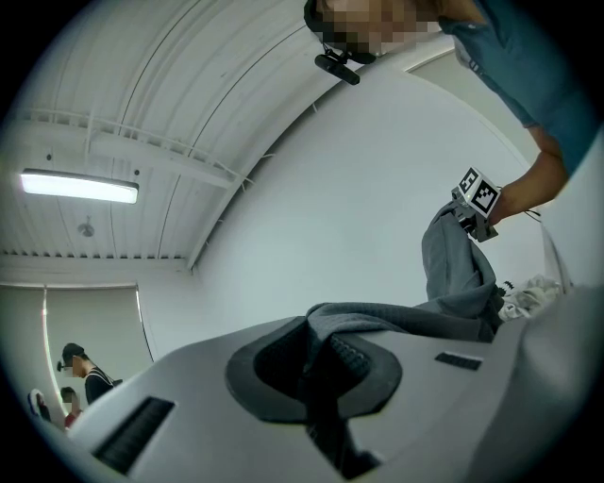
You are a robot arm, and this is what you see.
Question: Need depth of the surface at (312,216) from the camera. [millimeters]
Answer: 1150

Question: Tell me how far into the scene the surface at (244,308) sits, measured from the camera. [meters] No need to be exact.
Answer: 1.56

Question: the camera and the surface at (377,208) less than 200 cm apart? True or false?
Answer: true

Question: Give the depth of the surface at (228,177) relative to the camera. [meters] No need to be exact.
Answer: 1.37

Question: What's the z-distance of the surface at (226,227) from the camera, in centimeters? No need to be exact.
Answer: 176

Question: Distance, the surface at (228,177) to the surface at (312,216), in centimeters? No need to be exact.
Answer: 104

